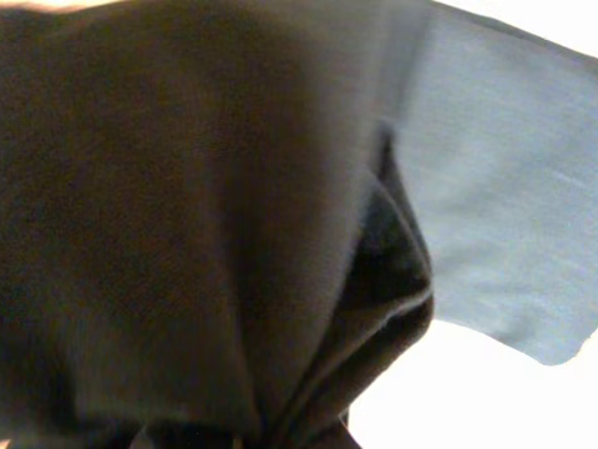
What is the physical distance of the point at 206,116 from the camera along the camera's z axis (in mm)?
168

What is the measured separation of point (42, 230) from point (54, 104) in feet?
0.19

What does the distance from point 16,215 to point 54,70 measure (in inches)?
2.60

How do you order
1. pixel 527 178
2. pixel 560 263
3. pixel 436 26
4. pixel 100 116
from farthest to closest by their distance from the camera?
pixel 560 263, pixel 527 178, pixel 436 26, pixel 100 116

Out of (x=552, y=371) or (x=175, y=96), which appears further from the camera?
(x=552, y=371)

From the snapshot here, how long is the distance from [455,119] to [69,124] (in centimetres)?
17.8

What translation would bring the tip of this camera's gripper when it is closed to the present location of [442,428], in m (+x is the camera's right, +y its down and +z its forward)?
(0.126, 0.133, 0.245)

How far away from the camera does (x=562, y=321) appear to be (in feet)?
0.89

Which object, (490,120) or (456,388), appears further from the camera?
(456,388)

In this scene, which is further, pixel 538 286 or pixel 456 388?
pixel 456 388

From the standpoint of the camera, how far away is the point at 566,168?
0.22 m

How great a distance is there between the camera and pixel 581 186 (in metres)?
0.22

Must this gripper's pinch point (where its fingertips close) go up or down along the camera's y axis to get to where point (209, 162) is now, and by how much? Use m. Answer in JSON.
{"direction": "up", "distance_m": 0.059}

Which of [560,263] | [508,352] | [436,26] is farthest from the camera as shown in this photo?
[508,352]

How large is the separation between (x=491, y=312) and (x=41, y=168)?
0.864 feet

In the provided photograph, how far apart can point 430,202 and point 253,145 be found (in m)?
0.11

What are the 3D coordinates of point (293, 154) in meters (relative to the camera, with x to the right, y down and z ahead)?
(-0.003, -0.029, 0.168)

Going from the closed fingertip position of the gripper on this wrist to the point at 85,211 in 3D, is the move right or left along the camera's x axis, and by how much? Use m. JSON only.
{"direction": "left", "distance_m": 0.073}

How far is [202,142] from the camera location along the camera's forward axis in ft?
0.54

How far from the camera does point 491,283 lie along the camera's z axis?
9.90 inches

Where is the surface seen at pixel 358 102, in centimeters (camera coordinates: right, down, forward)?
(2.7, -5.6, 19.1)

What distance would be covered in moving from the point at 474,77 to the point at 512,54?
1.8 centimetres

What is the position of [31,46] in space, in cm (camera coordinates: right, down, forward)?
(-11.9, -7.9, 17.0)

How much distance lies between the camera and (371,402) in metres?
0.32

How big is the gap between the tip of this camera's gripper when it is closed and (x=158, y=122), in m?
0.11

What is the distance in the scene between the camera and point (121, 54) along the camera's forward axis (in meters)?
0.17

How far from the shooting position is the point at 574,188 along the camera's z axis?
0.22m
